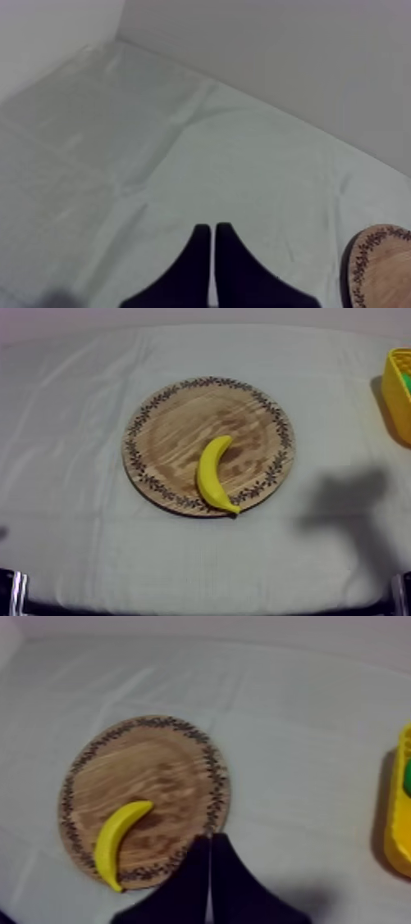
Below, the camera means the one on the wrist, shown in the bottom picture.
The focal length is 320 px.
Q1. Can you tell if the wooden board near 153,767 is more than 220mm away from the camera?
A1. yes

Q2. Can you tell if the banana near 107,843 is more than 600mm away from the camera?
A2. no

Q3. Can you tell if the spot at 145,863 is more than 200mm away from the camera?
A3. yes

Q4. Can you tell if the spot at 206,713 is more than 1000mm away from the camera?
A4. no

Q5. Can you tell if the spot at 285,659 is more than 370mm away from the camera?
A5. yes

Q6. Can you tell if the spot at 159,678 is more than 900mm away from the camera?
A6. no

